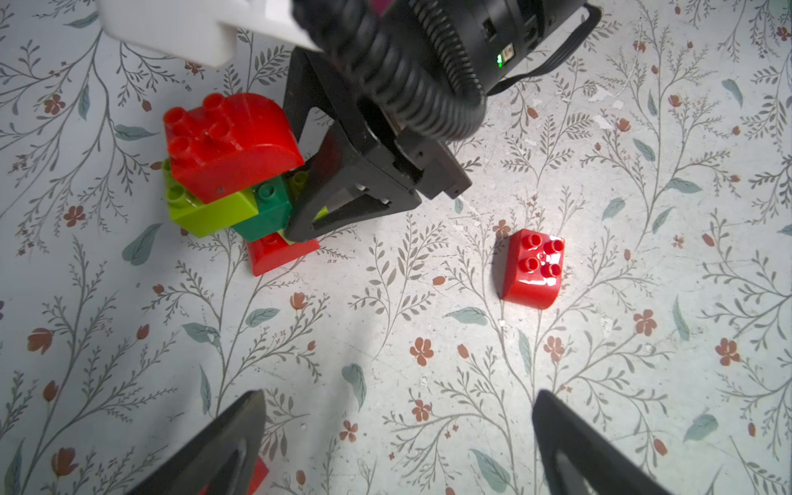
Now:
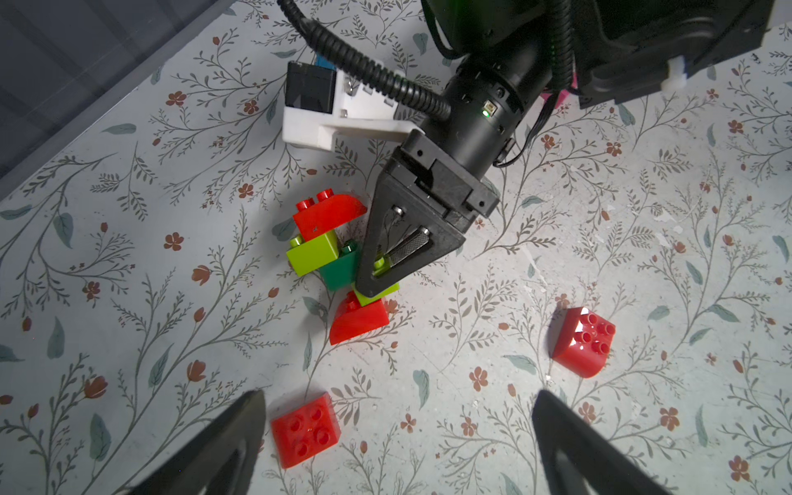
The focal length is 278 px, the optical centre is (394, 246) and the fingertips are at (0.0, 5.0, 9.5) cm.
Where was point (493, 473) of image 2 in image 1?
[460, 452]
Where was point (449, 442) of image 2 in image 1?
[401, 436]
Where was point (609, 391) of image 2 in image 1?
[574, 315]
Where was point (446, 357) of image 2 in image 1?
[377, 339]
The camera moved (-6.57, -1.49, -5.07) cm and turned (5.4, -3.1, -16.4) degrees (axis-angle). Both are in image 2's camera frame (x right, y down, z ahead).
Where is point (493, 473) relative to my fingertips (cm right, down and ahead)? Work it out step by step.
In image 1: (460, 452)
Lens distortion: small
Without the rotation = (460, 452) rotated by (-5.4, 3.1, 16.4) degrees = (411, 512)
Shift in x = 411 − 493 = -82 px
Pixels from centre = 411 − 394 = 17 px
Depth = (focal length × move right − pixels from centre × move ahead) / shift = (278 × (-6.57) − 17 × (-5.07)) / (-82) = (-1826.46 − (-86.19)) / (-82) = -1740.27 / (-82) = 21.2 cm
Right of the camera ≈ 7.6 cm
Down from the camera ≈ 16.2 cm
From the fingertips = (right, down, depth) − fingertips = (7.6, 16.2, 21.2) − (0.0, 5.0, 9.5) = (7.6, 11.2, 11.7) cm
Is that point where the fingertips would close? no
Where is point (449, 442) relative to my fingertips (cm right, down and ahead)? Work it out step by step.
In image 1: (401, 436)
Lens distortion: small
Without the rotation = (401, 436) rotated by (-5.4, 3.1, 16.4) degrees = (355, 472)
Shift in x = 355 − 449 = -94 px
Pixels from centre = 355 − 394 = -39 px
Depth = (focal length × move right − pixels from centre × move ahead) / shift = (278 × (-6.57) − (-39) × (-5.07)) / (-94) = (-1826.46 − 197.73) / (-94) = -2024.19 / (-94) = 21.5 cm
Right of the camera ≈ 4.2 cm
Down from the camera ≈ 14.2 cm
From the fingertips = (right, down, depth) − fingertips = (4.2, 14.2, 21.5) − (0.0, 5.0, 9.5) = (4.2, 9.2, 12.0) cm
Is that point where the fingertips would close? no
